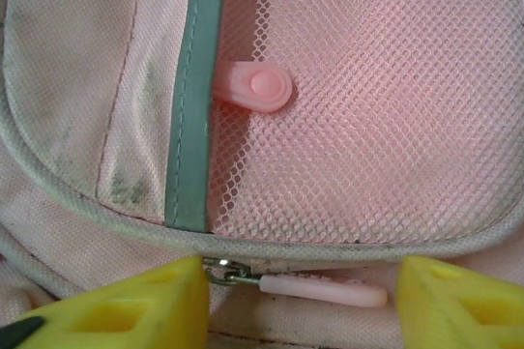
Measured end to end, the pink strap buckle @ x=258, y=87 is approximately 2.1 cm.
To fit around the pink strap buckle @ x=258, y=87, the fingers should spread 1.3 cm.
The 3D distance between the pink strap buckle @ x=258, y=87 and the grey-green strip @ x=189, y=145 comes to 2.3 cm.
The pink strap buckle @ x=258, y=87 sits 10.0 cm from the camera.
